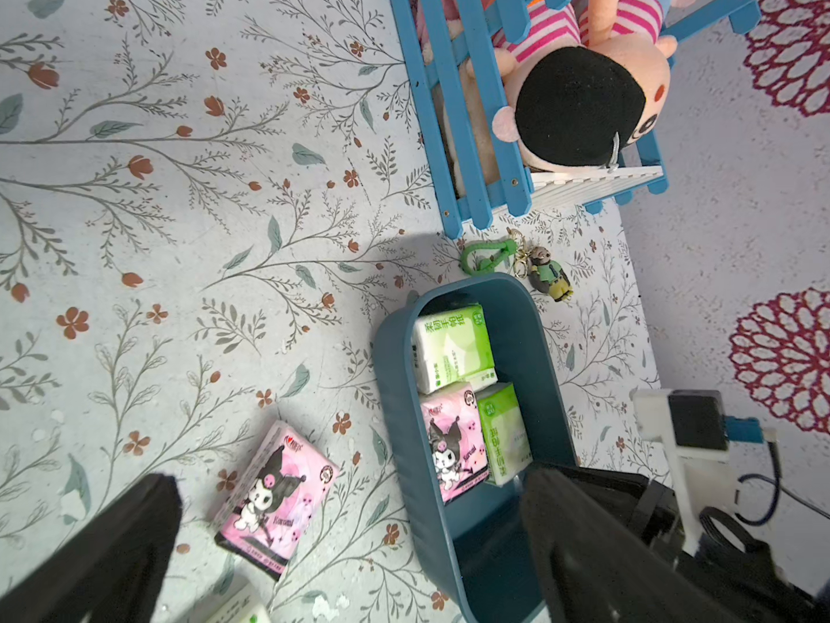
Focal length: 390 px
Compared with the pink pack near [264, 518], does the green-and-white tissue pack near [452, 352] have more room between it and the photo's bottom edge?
Yes.
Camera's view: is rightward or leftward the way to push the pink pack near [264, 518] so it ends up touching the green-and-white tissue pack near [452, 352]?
Rightward.
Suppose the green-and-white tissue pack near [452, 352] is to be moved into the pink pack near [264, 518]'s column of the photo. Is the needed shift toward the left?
Yes.
